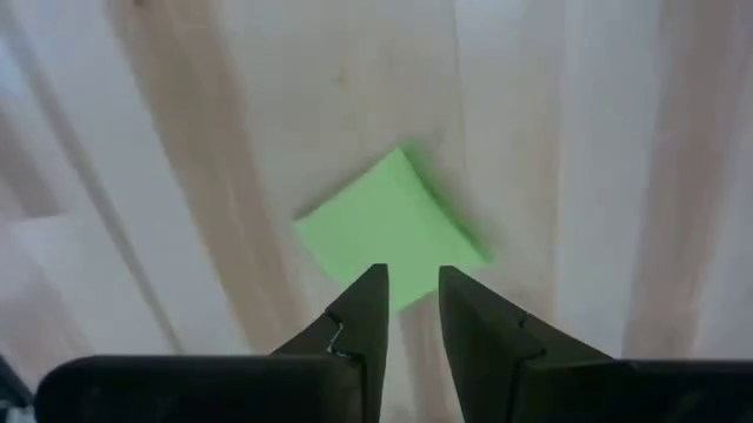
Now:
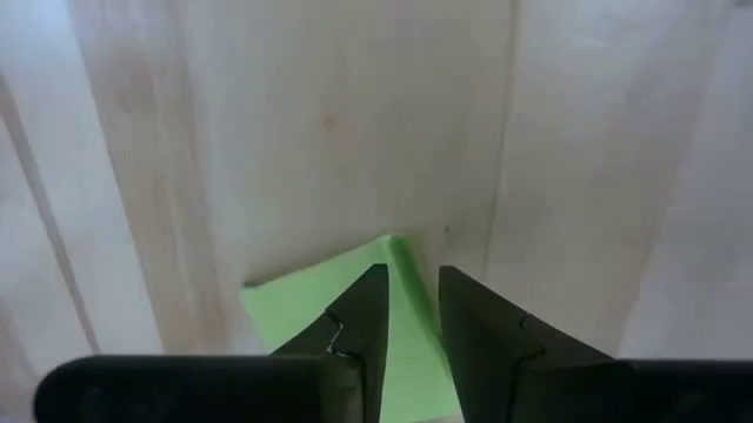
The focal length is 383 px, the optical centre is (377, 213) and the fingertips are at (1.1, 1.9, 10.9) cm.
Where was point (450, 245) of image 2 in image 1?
[441, 145]
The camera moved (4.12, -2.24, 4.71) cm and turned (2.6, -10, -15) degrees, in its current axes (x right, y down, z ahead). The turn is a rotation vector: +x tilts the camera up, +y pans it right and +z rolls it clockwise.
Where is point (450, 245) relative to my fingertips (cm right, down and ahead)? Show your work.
In image 1: (441, 145)
Lens distortion: small
Without the rotation = (441, 145) rotated by (-2.6, 10, 15) degrees = (525, 188)
Shift in x = 525 - 450 = 75 px
Pixels from centre = 525 - 377 = 148 px
Depth = (focal length * move right - pixels from centre * move ahead) / shift = (383 * 4.12 - 148 * 4.71) / 75 = (1577.96 - 697.08) / 75 = 880.88 / 75 = 11.7 cm
Right of the camera = (x - centre x) * depth / focal length = (450 - 377) * 11.7 / 383 = 2.2 cm
Down from the camera = (y - centre y) * depth / focal length = (245 - 213) * 11.7 / 383 = 1.0 cm
Offset = (right, down, depth) - fingertips = (2.2, 1.0, 11.7) - (1.1, 1.9, 10.9) = (1.1, -0.9, 0.8) cm
If I closed now, would that point be between the fingertips? maybe
